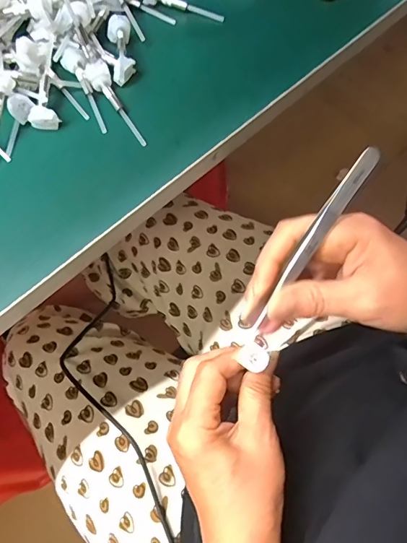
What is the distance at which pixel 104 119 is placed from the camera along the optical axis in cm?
29.5

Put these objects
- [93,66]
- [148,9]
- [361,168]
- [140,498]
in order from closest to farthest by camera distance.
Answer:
[361,168] < [93,66] < [148,9] < [140,498]

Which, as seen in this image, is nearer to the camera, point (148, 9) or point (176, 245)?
point (148, 9)

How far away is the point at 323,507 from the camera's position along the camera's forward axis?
0.267m

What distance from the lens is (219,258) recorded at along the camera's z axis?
19.75 inches

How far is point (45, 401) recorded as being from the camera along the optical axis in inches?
18.32

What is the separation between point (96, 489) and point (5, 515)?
1.950 feet

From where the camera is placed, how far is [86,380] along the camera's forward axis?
459mm

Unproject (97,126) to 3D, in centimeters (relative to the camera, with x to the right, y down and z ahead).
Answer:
(-7.5, -10.2, 29.5)

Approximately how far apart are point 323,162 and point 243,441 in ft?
2.968

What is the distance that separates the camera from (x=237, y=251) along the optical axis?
0.498 meters

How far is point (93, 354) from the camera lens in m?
0.491

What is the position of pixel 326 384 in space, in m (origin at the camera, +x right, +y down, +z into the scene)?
(0.101, 0.093, 0.347)

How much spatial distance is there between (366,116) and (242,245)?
812 millimetres

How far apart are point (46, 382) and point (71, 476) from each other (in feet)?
0.346

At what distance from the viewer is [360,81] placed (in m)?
1.155

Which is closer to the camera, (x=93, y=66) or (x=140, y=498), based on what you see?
(x=93, y=66)

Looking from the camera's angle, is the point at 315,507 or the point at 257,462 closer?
the point at 257,462

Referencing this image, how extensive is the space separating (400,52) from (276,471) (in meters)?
1.208

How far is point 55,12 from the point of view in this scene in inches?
12.16

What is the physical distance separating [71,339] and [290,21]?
0.404 m

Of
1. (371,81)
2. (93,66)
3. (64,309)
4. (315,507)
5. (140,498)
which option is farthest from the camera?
(371,81)

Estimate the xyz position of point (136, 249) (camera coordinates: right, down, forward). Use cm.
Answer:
(-8.9, -3.0, 56.3)
